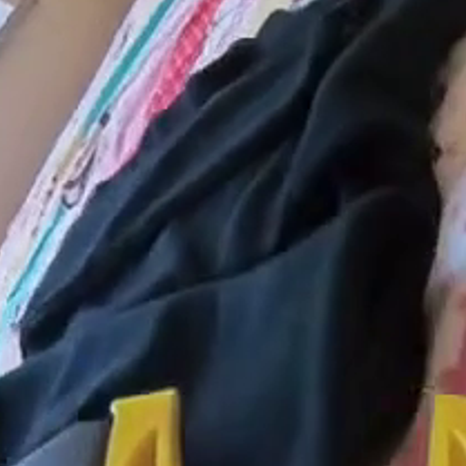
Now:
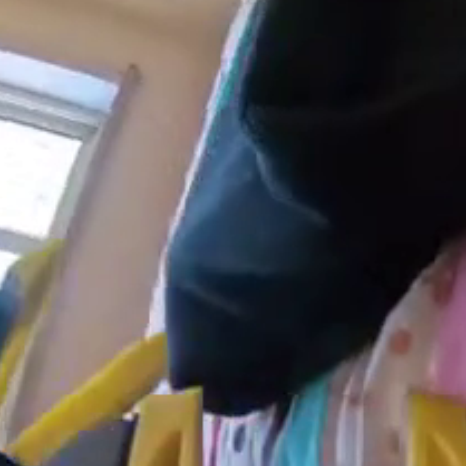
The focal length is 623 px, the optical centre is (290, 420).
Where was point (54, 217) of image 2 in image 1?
out of view
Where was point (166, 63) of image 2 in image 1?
out of view
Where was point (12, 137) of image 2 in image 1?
out of view
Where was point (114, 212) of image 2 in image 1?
out of view
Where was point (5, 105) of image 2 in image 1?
out of view
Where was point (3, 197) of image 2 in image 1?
out of view
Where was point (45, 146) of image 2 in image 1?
out of view
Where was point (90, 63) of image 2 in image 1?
out of view
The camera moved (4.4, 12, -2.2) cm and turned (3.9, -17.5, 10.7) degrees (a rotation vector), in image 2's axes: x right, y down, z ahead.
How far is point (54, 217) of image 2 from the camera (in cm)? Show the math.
Same point in image 1: out of view, so can't triangulate
Depth by eye ~ 201.3 cm
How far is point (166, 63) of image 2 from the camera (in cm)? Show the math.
Same point in image 1: out of view, so can't triangulate
Depth by eye ~ 194.1 cm
